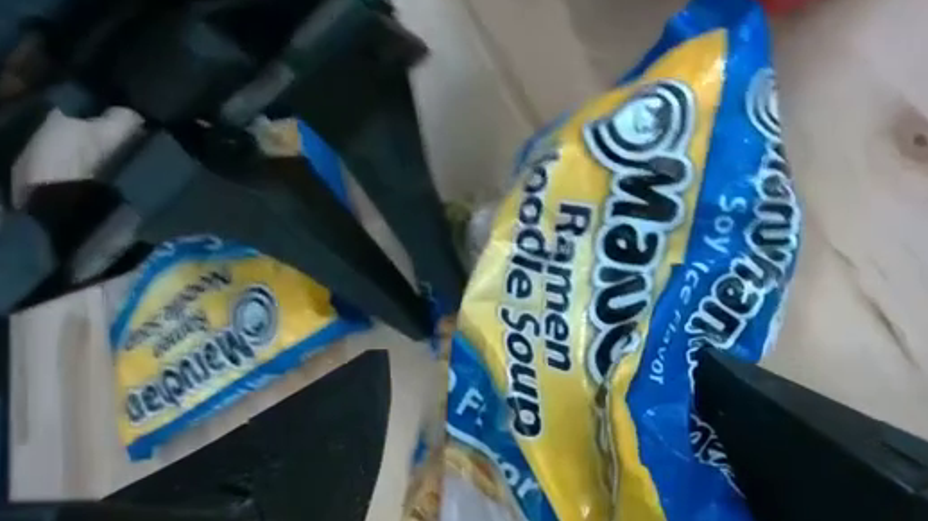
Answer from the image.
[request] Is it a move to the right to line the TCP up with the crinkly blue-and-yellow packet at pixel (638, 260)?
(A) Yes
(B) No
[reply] (A)
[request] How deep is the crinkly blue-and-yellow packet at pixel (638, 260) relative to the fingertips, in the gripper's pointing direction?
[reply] 0.014m
